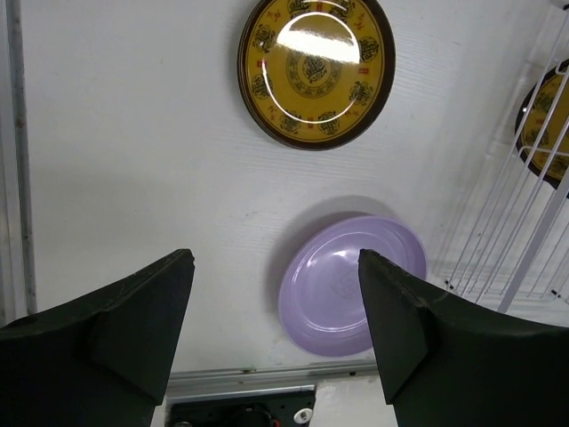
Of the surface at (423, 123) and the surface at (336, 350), the surface at (336, 350) is higher.
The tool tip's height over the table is 22 centimetres.
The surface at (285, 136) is 2 centimetres above the table.
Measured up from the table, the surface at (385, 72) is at 2 centimetres.
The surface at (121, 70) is 0 centimetres above the table.
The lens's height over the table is 35 centimetres.
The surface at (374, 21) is 2 centimetres above the table.
